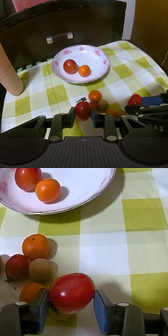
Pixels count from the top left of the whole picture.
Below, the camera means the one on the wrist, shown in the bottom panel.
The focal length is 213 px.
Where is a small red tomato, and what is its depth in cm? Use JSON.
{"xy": [17, 267], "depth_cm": 23.3}
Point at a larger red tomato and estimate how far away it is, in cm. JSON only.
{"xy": [72, 297], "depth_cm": 13.8}
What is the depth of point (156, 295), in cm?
21.0
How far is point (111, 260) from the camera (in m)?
0.242
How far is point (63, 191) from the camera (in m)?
0.308
